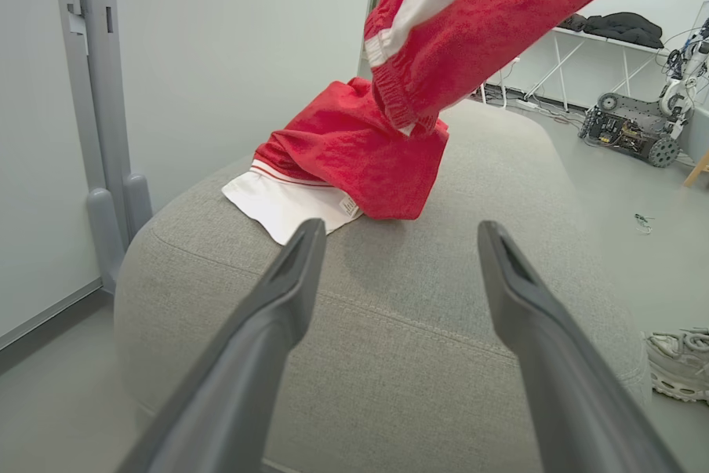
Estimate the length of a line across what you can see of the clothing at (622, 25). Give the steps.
True size ≈ 61.5 cm
Opposite edges: (588, 18), (661, 34)
Apparent size = √((661 - 588)² + (34 - 18)²) = 75 px
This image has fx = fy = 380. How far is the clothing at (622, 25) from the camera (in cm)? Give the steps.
Depth = focal length × true size / apparent size = 380 × 61.5 / 75 = 311.6 cm
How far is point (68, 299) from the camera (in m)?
0.585
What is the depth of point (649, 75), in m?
3.335
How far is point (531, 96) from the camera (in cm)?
381.8
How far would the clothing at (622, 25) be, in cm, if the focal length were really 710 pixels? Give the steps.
Depth = focal length × true size / apparent size = 710 × 61.5 / 75 = 582.2 cm
